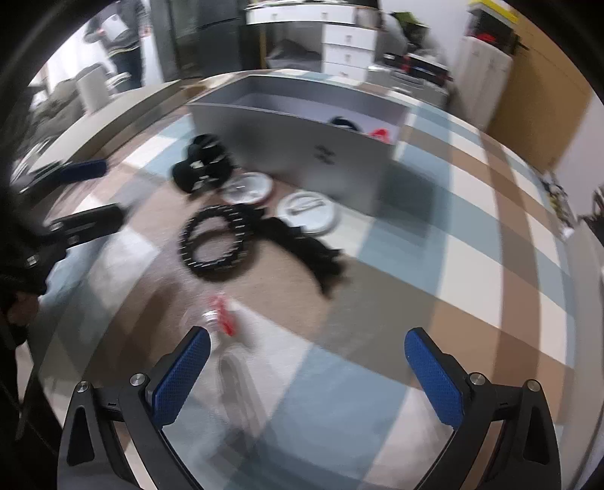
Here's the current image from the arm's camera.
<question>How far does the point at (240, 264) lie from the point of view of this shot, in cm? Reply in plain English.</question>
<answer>From the lens, the point at (240, 264) is about 14.7cm away.</answer>
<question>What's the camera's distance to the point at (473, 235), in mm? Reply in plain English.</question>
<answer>The distance from the camera to the point at (473, 235) is 171mm.</answer>
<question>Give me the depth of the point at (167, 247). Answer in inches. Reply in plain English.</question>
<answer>The point at (167, 247) sits 6.0in from the camera.</answer>
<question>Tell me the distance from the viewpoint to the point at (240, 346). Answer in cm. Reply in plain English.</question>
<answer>In camera coordinates, the point at (240, 346) has a depth of 12.1cm.</answer>
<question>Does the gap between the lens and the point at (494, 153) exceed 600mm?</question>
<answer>No</answer>
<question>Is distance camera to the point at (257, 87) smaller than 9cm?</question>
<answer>No</answer>
